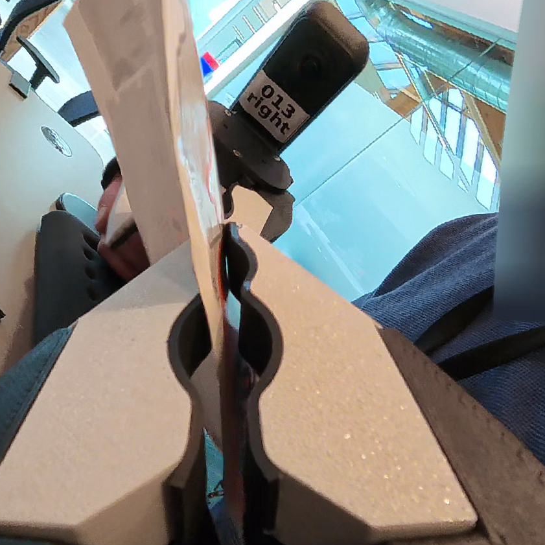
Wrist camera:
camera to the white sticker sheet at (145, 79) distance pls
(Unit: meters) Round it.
0.11
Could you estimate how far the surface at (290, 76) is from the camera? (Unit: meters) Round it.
0.30
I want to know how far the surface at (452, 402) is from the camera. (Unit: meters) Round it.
0.08
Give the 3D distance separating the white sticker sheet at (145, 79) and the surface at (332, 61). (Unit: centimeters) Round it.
20
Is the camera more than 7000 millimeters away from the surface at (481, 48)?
No.
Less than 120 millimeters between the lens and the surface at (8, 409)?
Yes.
